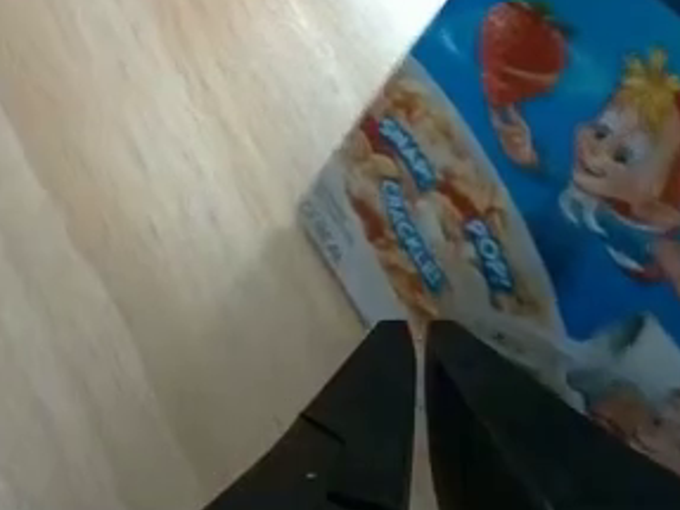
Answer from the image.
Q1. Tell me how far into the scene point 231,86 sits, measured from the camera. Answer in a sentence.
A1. Point 231,86 has a depth from the camera of 137 millimetres.

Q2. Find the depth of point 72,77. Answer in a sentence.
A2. Along the camera's viewing axis, point 72,77 is 126 millimetres out.

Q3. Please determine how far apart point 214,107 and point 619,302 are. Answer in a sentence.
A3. The segment joining point 214,107 and point 619,302 has a length of 78 millimetres.

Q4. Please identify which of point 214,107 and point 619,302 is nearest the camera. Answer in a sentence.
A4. In this photo, of point 214,107 and point 619,302, the one closer to the camera is point 619,302.

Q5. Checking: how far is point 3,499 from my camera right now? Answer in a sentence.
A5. The estimated depth of point 3,499 from the camera is 100 millimetres.

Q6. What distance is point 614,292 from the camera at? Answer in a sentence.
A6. Point 614,292 lies at roughly 84 millimetres from the camera.

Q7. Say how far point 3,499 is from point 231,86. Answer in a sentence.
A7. A straight line from point 3,499 to point 231,86 would be 75 millimetres long.

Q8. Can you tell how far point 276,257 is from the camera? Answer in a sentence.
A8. The camera is separated from point 276,257 by 127 millimetres.

